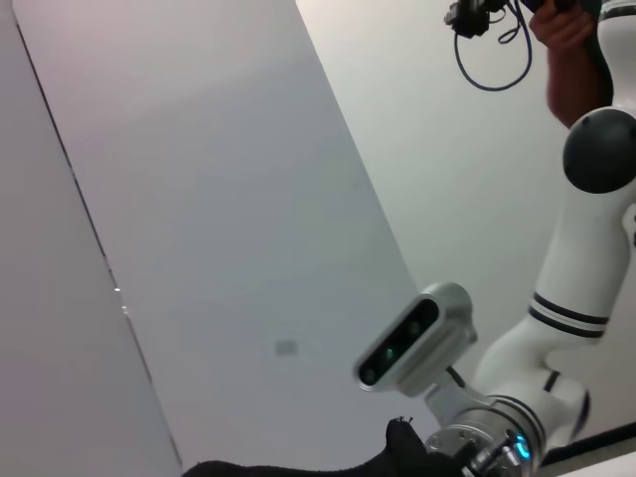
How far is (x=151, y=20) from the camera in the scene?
90.3cm

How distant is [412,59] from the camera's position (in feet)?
4.448

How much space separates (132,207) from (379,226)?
1.179 feet

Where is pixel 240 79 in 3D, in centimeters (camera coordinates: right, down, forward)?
(-10.4, -24.0, 89.5)

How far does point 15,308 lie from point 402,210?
0.886 metres

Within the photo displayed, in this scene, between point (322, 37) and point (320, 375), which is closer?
point (320, 375)

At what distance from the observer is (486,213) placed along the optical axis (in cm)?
136.1

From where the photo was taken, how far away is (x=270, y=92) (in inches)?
35.19

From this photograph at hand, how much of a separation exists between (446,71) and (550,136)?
0.910 ft

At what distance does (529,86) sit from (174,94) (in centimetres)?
85.0

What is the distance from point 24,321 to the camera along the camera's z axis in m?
0.700

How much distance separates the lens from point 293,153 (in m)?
0.887

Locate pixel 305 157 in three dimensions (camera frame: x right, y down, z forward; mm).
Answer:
(-9, -123, 887)

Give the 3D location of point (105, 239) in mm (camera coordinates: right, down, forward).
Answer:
(-297, -2, 879)

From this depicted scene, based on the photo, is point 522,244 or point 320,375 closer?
point 320,375

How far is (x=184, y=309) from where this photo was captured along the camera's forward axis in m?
0.870

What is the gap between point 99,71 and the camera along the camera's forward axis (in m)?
0.900

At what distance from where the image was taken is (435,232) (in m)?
1.372

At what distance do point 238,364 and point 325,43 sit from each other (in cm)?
84.7

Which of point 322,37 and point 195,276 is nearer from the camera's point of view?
point 195,276

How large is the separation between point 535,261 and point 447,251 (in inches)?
7.48
